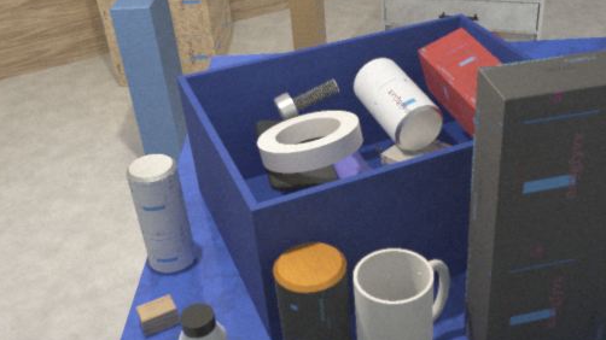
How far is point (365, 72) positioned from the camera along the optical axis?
2.963ft

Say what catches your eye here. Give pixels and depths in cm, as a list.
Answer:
- block (157, 315): 75.9 cm
- box (590, 194): 57.7 cm
- can (314, 310): 64.0 cm

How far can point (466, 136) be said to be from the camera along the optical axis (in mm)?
1027

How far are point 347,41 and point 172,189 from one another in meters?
0.309

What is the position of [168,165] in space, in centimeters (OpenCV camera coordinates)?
(-14.3, -0.5, 78.6)

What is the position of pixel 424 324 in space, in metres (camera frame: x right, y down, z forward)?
(0.109, 0.139, 0.639)

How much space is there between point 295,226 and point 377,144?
38.7 cm

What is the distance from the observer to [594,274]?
2.069 ft

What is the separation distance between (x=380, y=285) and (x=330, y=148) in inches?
6.19

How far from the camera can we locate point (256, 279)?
722mm

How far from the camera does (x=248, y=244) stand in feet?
2.338

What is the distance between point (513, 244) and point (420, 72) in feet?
1.484

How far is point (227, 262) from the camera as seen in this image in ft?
2.794

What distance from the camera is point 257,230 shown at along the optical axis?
2.162 feet

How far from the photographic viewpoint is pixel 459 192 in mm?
729
